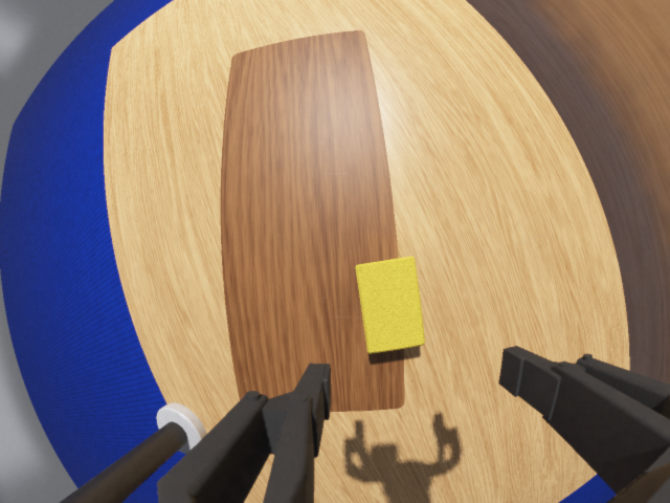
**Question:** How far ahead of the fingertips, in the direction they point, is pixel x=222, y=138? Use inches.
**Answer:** 8.2

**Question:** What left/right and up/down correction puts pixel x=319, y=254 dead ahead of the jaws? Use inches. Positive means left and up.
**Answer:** (2.6, 2.3)

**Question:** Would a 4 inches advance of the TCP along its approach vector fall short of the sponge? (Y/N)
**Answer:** Y.

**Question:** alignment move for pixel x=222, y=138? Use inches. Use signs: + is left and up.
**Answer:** (8.1, 8.6)

